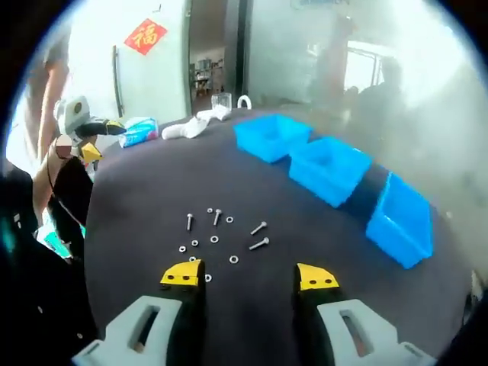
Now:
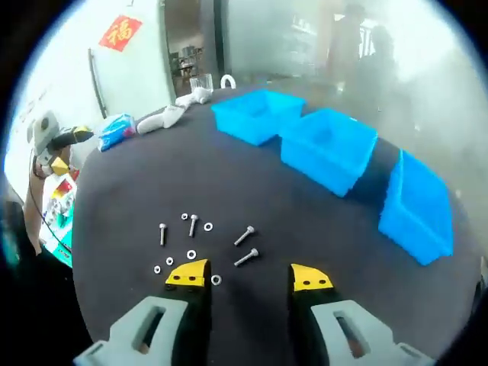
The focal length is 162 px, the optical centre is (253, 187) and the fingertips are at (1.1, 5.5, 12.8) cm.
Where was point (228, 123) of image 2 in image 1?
[246, 142]
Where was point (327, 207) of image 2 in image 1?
[324, 216]
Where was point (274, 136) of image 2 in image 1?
[286, 156]
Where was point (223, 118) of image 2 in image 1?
[242, 137]
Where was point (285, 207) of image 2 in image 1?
[290, 213]
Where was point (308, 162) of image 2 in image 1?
[311, 179]
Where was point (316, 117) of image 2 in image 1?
[320, 144]
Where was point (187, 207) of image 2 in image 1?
[209, 203]
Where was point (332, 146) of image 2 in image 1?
[330, 167]
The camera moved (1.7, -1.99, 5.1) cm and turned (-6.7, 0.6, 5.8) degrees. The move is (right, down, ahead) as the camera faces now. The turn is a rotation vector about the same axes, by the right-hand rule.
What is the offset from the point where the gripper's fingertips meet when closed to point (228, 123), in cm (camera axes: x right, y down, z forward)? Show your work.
In image 1: (246, 142)
Lens distortion: too large to triangulate
Depth by eye ≈ 28.0 cm
Right of the camera ≈ -4.6 cm
Down from the camera ≈ -11.9 cm
Offset = (right, down, depth) − fingertips = (-4.6, -11.9, 28.0) − (1.1, 5.5, 12.8) = (-5.7, -17.4, 15.2) cm
Between the fingers? no
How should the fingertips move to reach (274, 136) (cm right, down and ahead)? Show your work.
In image 1: (286, 156)
Lens distortion: small
With the camera's turn undone = (286, 156) rotated by (6.7, -0.6, -5.8) degrees = (281, 133)
Parallax in x = 281 − 274 = 7 px, too small to triangulate
Depth by eye ≈ 28.8 cm
Right of the camera ≈ 4.1 cm
Down from the camera ≈ -9.5 cm
Offset = (right, down, depth) − fingertips = (4.1, -9.5, 28.8) − (1.1, 5.5, 12.8) = (3.0, -15.0, 16.0) cm
Between the fingers? no
